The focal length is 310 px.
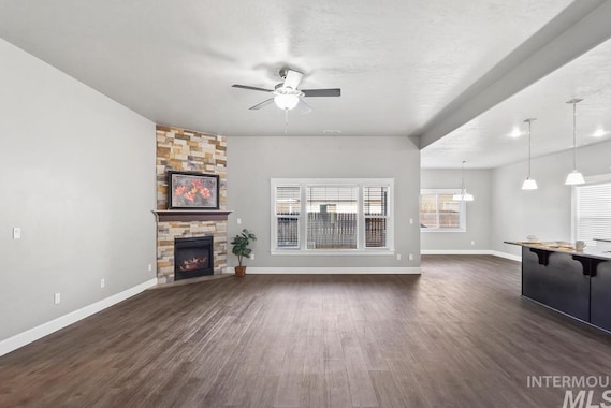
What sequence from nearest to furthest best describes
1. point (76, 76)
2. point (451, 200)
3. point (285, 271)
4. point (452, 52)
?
point (452, 52), point (76, 76), point (285, 271), point (451, 200)

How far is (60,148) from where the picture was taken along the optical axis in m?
3.95

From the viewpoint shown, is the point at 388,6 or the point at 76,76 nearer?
the point at 388,6

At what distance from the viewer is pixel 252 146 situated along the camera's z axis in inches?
282

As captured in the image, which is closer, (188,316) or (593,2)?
(593,2)

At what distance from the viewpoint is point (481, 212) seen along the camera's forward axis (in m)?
10.1

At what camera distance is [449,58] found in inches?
135

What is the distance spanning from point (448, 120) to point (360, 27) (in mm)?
3290

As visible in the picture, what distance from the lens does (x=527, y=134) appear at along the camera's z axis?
5.69 metres

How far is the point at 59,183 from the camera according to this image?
3.93 meters

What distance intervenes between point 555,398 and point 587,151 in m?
6.81

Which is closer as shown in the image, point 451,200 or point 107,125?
point 107,125

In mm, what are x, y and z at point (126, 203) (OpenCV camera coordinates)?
(-2953, -3, 5239)

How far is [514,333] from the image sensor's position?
3514mm

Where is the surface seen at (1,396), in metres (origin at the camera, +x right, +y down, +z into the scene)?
(-2.33, 1.48, 2.43)

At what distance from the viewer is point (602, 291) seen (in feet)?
12.0

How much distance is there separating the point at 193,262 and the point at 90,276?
229 centimetres

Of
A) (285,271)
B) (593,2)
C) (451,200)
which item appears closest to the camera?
(593,2)

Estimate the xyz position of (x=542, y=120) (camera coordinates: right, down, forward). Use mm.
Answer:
(3745, -1308, 4810)

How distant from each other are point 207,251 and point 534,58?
6.32m

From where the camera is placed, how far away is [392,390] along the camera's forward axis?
2410mm

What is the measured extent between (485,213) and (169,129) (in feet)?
31.7

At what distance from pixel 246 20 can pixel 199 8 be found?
397 mm
